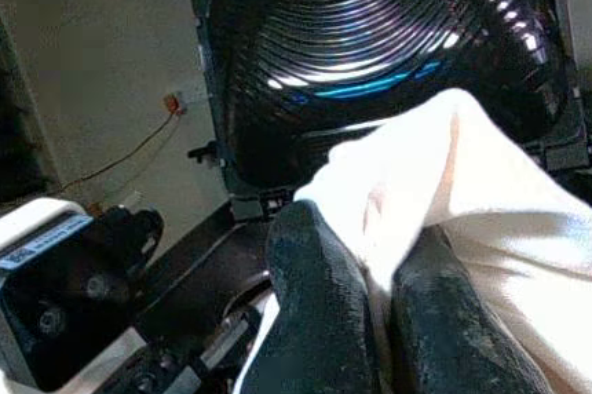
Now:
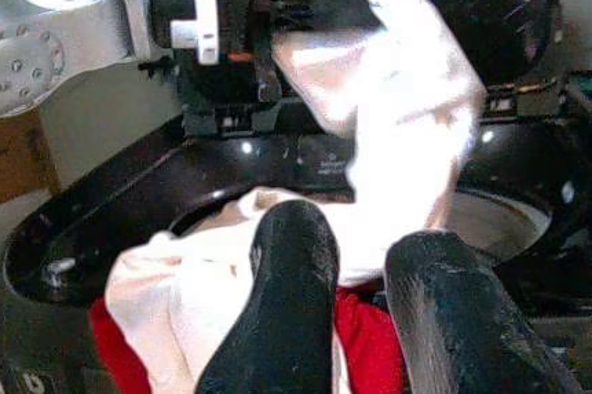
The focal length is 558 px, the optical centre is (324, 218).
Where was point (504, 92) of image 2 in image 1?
[533, 149]
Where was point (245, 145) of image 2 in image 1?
hidden
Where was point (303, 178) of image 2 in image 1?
hidden
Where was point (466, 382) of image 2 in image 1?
on the gripper
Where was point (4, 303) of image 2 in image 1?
out of view
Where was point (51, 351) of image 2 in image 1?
out of view
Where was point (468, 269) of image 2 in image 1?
on the gripper
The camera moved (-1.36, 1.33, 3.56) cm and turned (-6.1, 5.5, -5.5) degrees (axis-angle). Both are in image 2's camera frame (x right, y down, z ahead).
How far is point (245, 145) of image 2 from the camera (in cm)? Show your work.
Match in image 1: hidden, so can't triangulate
Depth ~ 73.9 cm
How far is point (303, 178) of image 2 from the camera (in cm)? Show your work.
Match in image 1: hidden, so can't triangulate
Depth ~ 72.0 cm
